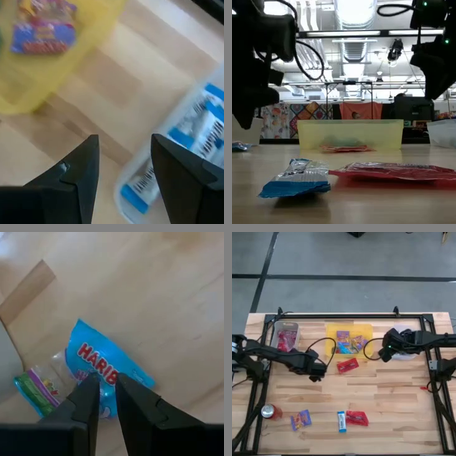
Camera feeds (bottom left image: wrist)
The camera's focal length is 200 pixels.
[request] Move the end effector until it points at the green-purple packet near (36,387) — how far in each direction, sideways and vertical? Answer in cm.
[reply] left 5.2; down 3.1
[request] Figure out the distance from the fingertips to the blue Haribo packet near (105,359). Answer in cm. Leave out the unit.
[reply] 3.6
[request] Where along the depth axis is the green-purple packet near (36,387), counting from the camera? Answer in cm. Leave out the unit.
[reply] 16.1
